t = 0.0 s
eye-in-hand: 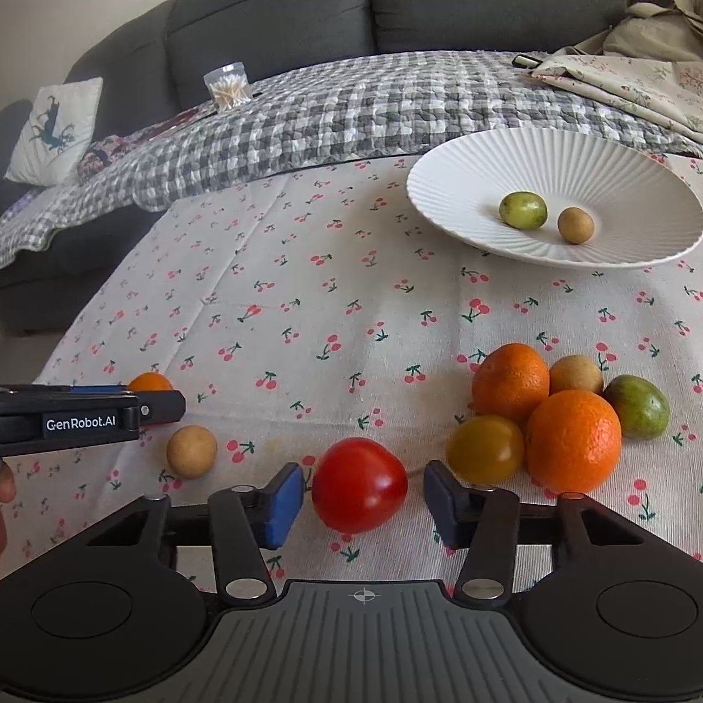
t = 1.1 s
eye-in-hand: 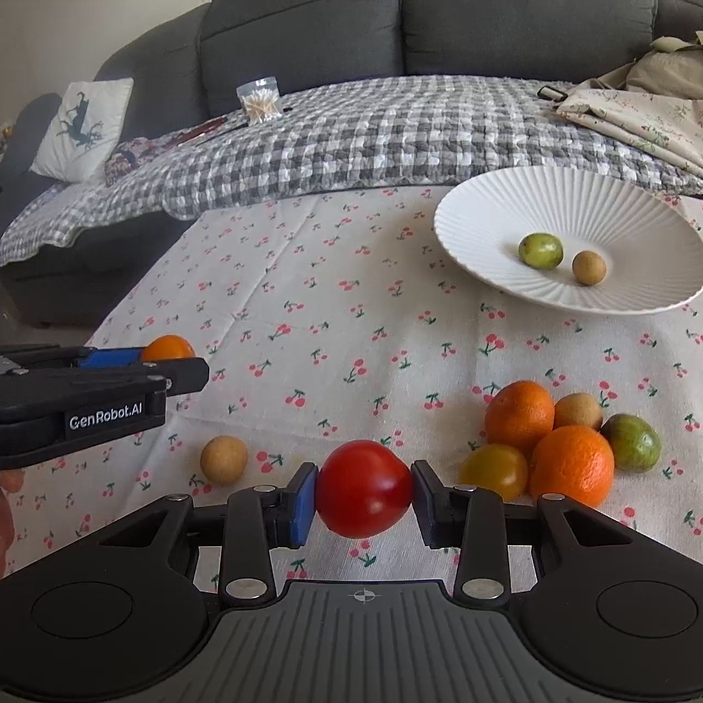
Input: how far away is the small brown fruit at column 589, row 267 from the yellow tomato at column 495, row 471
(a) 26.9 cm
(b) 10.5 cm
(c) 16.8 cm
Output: (c)
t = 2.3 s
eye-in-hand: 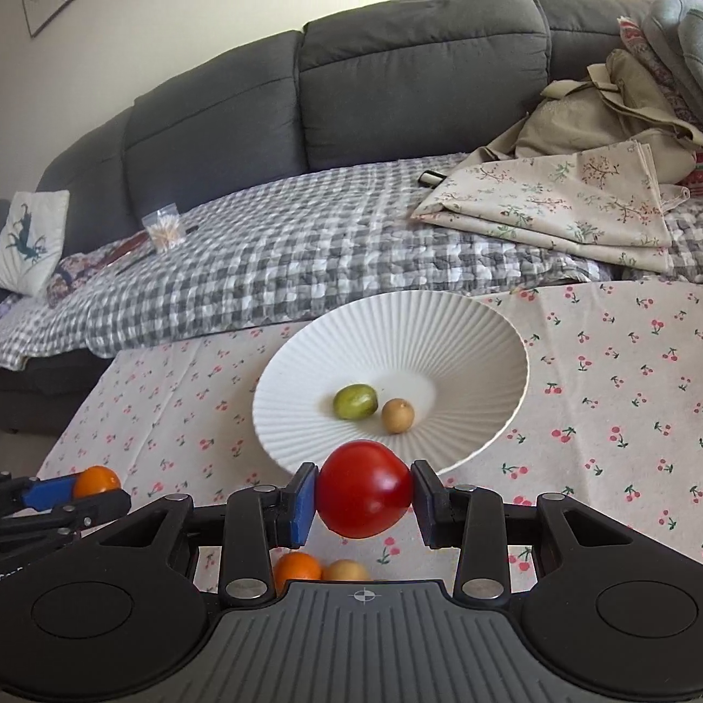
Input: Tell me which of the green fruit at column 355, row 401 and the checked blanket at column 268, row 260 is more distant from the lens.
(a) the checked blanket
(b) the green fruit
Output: (a)
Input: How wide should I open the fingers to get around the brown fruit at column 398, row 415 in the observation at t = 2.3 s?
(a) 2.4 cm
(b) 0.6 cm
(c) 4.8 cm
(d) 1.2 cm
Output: (a)
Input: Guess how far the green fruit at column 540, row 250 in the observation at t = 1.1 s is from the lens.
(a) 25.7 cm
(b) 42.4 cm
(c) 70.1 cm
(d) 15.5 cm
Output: (a)
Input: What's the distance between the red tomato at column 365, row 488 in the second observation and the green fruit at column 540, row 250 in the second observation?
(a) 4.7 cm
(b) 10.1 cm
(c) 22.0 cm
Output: (c)
